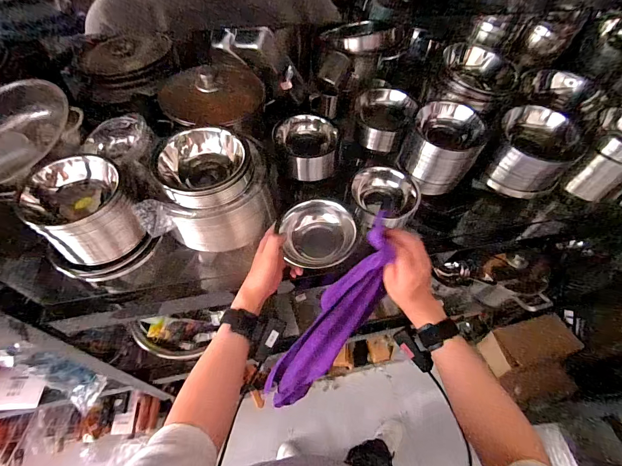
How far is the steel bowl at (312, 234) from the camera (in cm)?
51.6
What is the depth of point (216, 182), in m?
0.458
